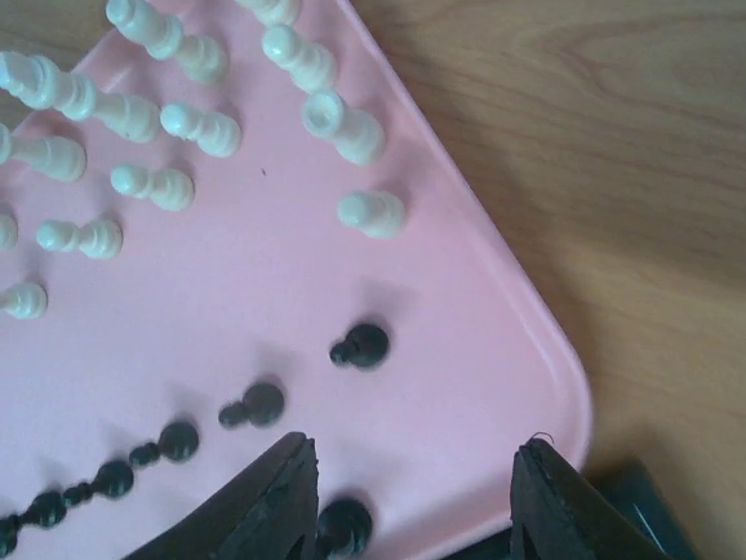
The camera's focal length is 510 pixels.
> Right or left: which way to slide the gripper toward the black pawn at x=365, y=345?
Left
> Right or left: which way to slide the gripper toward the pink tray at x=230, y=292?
Left
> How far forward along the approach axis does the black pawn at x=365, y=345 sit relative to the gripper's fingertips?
Approximately 7 centimetres
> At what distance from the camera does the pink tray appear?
Approximately 19 centimetres
